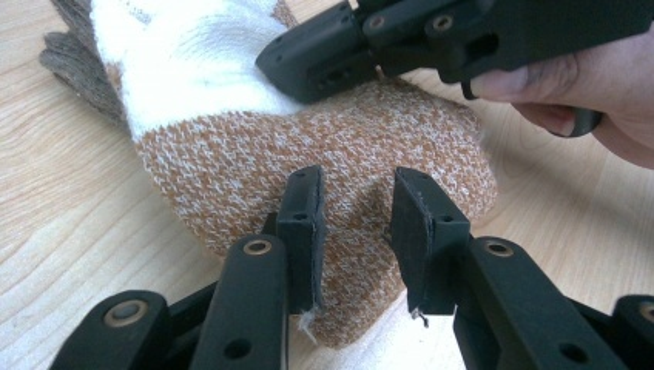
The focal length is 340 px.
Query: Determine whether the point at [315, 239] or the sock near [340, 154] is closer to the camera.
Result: the point at [315, 239]
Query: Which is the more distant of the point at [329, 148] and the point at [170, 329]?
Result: It's the point at [329, 148].
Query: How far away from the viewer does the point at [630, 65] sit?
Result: Roughly 10.5 centimetres from the viewpoint.
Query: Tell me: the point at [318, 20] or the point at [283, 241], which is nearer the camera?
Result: That would be the point at [283, 241].
